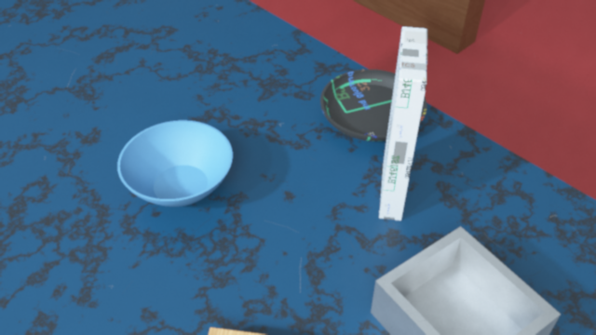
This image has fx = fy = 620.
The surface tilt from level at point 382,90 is 1°.
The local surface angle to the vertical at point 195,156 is 41°.
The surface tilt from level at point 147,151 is 55°.
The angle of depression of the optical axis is 46°.
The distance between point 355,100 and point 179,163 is 0.175 metres.
